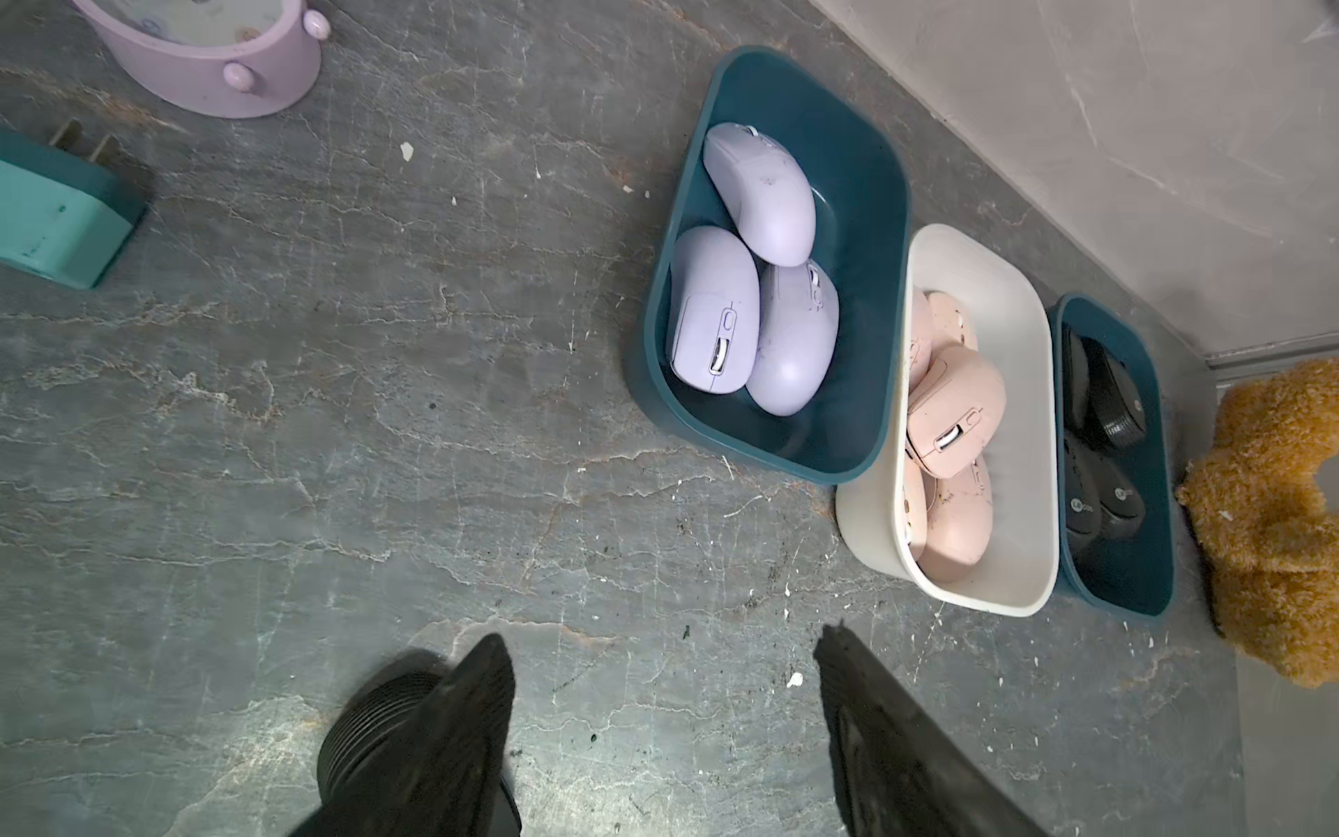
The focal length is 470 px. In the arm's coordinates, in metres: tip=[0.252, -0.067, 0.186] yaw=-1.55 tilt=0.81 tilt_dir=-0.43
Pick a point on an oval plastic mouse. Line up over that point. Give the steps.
Oval plastic mouse: pixel (760, 181)
Spot straight below the gripper: (531, 579)
Gap right in the image ≈ 0.122 m
Gap up in the image ≈ 0.229 m
Image right, in the arm's axes = (cos(yaw), sin(yaw)) = (cos(-1.55), sin(-1.55)) = (0.021, -1.000)
Image up, in the arm's axes = (-sin(yaw), cos(yaw)) = (1.000, 0.021)
Move = gap right × image right + gap up × image up = 0.122 × (0.021, -1.000) + 0.229 × (1.000, 0.021) = (0.232, -0.117) m
Target = tip + move = (0.252, -0.067) + (0.232, -0.117) = (0.484, -0.184) m
Distance to move = √(0.232² + (-0.117)²) = 0.260 m
Lined up already (within 0.02 m)? 0.260 ≥ 0.02, so no
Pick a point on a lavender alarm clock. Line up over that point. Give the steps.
Lavender alarm clock: pixel (225, 56)
Spot straight below the gripper: (531, 579)
Gap right in the image ≈ -0.152 m
Gap up in the image ≈ 0.215 m
Image right, in the arm's axes = (cos(yaw), sin(yaw)) = (cos(-1.55), sin(-1.55)) = (0.021, -1.000)
Image up, in the arm's axes = (-sin(yaw), cos(yaw)) = (1.000, 0.021)
Move = gap right × image right + gap up × image up = -0.152 × (0.021, -1.000) + 0.215 × (1.000, 0.021) = (0.212, 0.157) m
Target = tip + move = (0.252, -0.067) + (0.212, 0.157) = (0.464, 0.090) m
Distance to move = √(0.212² + 0.157²) = 0.264 m
Lined up already (within 0.02 m)? 0.264 ≥ 0.02, so no
